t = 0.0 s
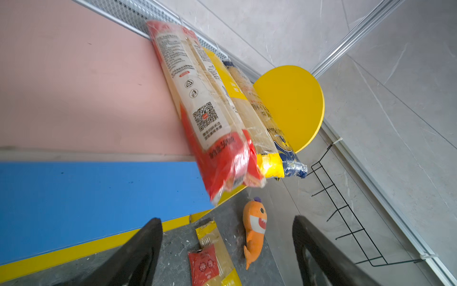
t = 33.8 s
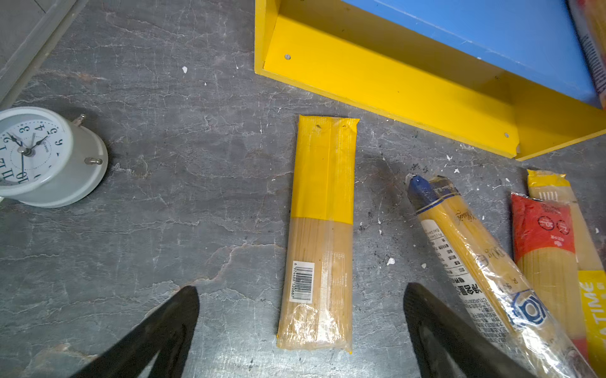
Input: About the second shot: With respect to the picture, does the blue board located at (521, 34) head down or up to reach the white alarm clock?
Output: Down
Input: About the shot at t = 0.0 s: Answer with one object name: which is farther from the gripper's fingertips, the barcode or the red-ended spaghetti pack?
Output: The barcode
